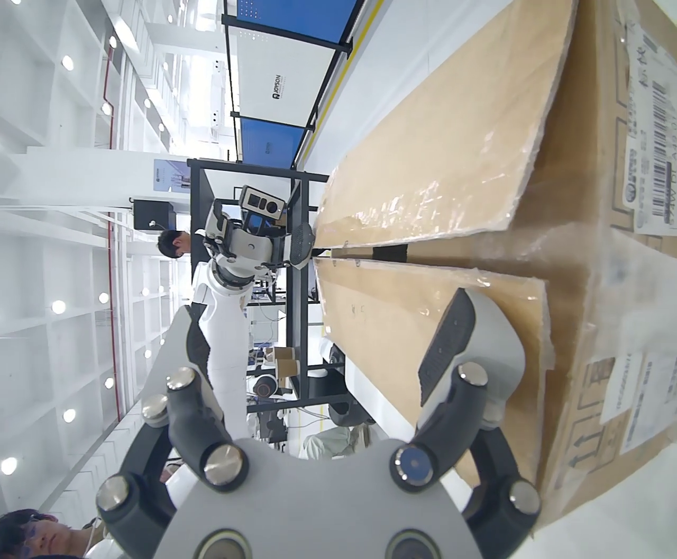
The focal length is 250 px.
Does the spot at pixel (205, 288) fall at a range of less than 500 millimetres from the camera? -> yes
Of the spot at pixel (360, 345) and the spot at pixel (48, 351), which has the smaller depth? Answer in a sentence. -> Of the spot at pixel (48, 351) and the spot at pixel (360, 345), the one nearer the lens is the spot at pixel (360, 345).
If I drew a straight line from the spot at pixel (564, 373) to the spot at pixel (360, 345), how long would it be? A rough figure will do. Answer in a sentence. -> The spot at pixel (360, 345) lies at a distance from the spot at pixel (564, 373) of about 175 millimetres.
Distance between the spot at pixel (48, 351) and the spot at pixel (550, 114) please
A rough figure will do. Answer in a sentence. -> The distance of the spot at pixel (48, 351) from the spot at pixel (550, 114) is about 4828 millimetres.
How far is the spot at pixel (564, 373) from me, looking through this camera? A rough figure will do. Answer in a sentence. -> The spot at pixel (564, 373) has a depth from the camera of 95 millimetres.
